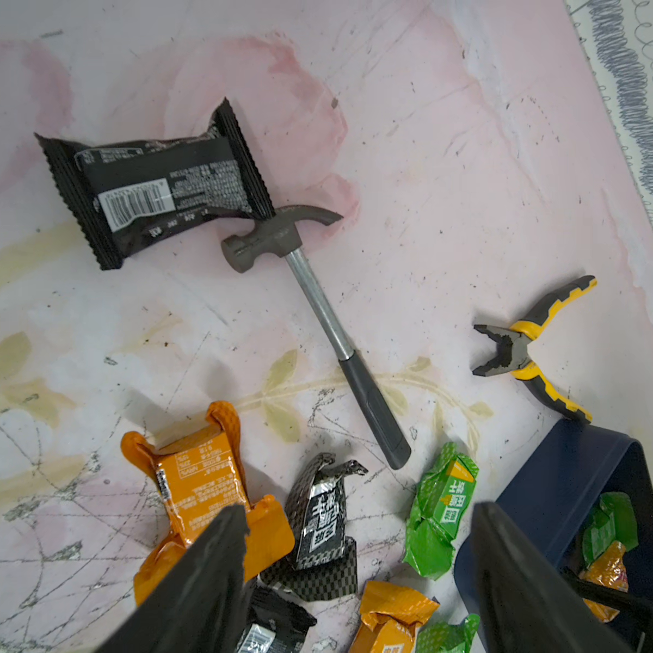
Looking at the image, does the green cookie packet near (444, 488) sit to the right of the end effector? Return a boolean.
True
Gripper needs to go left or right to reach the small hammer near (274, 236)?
Measured against the claw, the small hammer near (274, 236) lies left.
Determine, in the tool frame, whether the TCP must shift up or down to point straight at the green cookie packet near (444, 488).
For pointing at the green cookie packet near (444, 488), the required vertical shift in gripper coordinates is down.
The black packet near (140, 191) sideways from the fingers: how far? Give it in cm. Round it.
The side-to-side move that centers the gripper on the black packet near (140, 191) is 9 centimeters to the left.
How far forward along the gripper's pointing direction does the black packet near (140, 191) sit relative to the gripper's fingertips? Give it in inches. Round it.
Along the tool axis, the black packet near (140, 191) sits beyond the tool tip by 4 inches.
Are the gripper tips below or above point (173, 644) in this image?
In the image, the gripper tips are above point (173, 644).
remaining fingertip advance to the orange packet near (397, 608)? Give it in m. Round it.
The along-axis distance from the fingertips to the orange packet near (397, 608) works out to 0.07 meters.
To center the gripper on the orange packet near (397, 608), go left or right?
Measured against the claw, the orange packet near (397, 608) lies right.
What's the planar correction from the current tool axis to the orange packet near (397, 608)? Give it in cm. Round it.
The in-plane displacement from the gripper axis to the orange packet near (397, 608) amounts to 2 centimeters to the right and 17 centimeters down.
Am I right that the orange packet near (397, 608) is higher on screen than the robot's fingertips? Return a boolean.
False.
